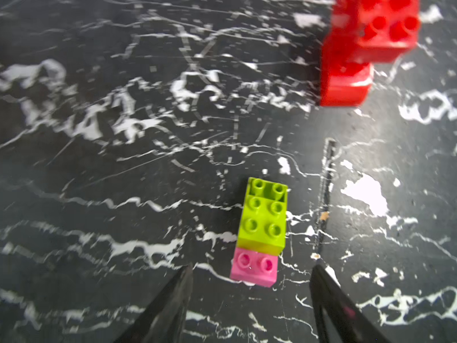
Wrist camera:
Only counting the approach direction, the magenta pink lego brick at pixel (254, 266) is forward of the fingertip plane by 27mm.
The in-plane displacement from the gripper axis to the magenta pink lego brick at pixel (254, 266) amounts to 1mm to the right and 28mm down.
